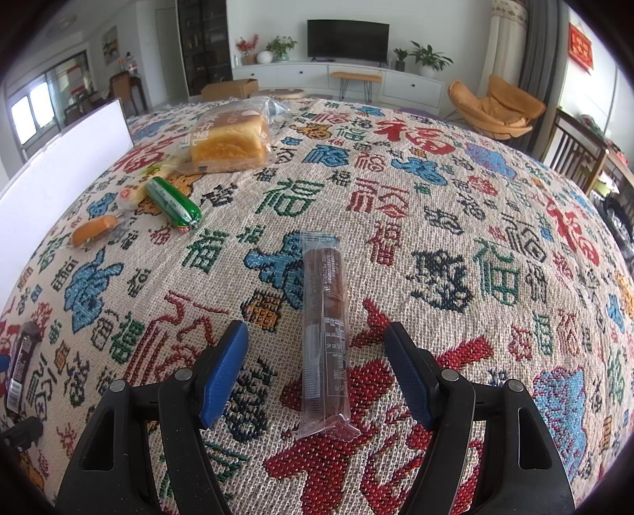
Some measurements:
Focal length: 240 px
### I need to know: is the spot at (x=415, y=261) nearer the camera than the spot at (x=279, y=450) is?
No.

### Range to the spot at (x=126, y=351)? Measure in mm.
106

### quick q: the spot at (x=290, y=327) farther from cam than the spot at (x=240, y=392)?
Yes.

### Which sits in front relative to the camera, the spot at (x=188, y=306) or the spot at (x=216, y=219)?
spot at (x=188, y=306)

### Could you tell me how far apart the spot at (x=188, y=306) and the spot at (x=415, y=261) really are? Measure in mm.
144

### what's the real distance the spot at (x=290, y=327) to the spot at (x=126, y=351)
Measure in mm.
102

